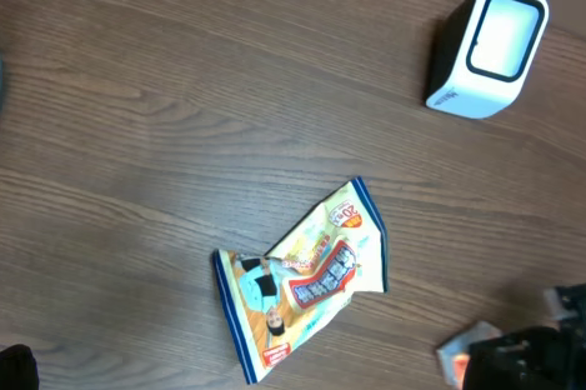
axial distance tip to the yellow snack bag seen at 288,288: 10.8 in.
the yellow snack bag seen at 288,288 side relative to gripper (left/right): Right.
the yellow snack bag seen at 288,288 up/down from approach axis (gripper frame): Down 6.6 in.
